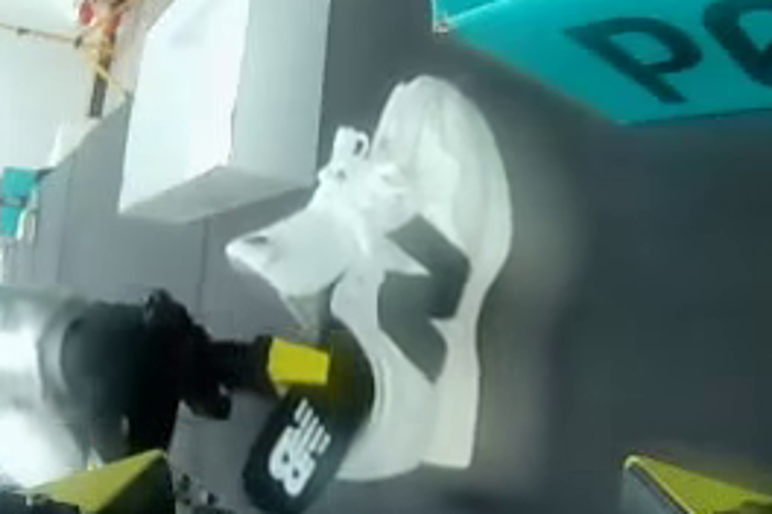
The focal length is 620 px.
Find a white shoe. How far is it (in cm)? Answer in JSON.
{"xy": [402, 238], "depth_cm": 39.6}
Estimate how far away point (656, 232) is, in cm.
33.6
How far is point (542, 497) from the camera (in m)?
0.37
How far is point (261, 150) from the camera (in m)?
0.57
